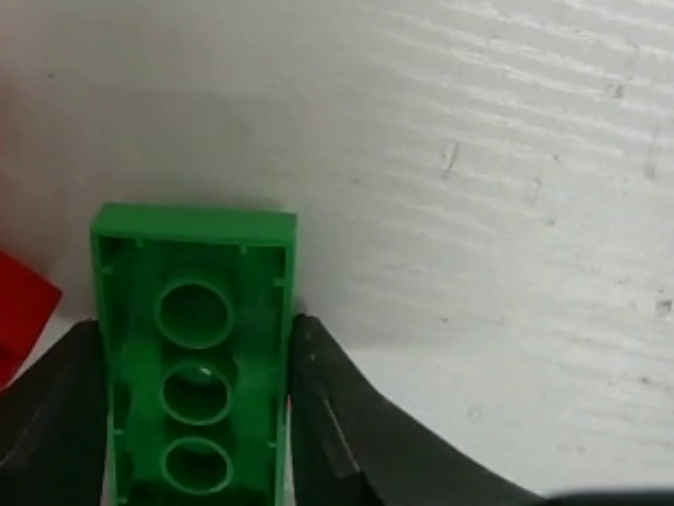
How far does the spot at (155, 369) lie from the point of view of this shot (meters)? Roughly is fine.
0.14 m
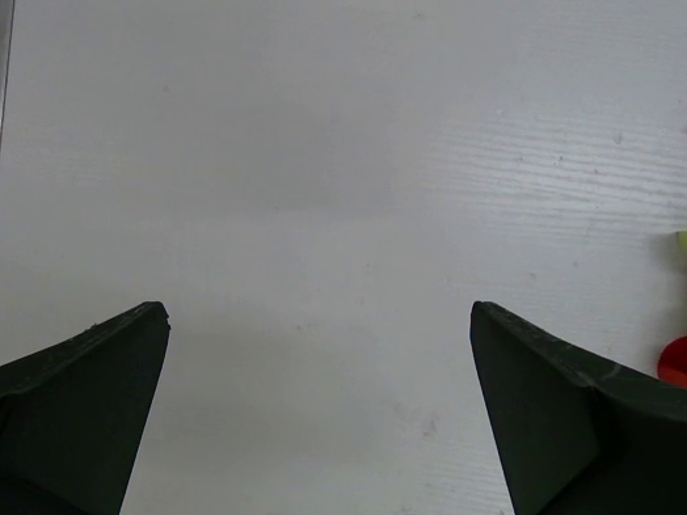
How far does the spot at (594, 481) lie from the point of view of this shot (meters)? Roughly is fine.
0.08 m
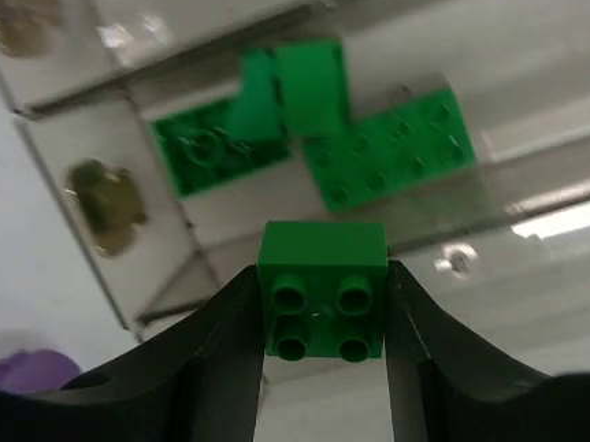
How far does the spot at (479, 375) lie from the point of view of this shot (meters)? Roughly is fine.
0.07 m
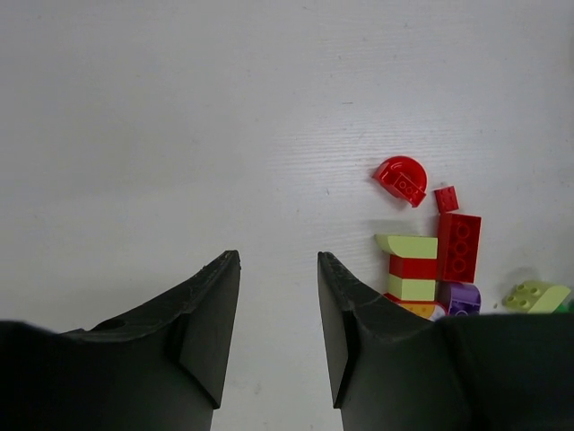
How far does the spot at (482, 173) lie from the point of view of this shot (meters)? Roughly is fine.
0.35 m
